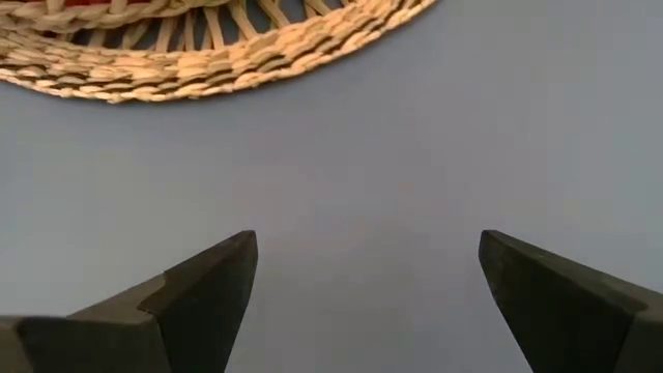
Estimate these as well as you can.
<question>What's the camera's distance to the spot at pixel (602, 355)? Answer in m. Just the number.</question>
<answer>0.062</answer>
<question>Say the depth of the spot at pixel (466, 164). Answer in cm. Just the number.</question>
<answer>14.1</answer>
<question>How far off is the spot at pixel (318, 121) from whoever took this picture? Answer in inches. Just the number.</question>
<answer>5.9</answer>
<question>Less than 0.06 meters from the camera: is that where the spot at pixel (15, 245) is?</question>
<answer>no</answer>
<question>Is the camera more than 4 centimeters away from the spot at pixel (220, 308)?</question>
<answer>yes</answer>
